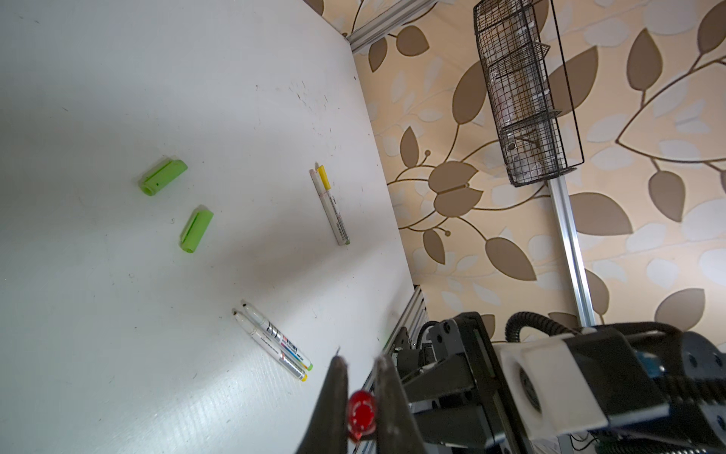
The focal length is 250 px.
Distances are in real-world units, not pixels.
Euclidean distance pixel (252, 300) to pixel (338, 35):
636 mm.
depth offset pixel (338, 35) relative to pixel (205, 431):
418 mm.
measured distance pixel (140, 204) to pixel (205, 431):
188 mm.
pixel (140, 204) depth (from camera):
209 mm.
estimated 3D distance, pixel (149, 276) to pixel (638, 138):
845 mm.
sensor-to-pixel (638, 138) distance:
528 mm.
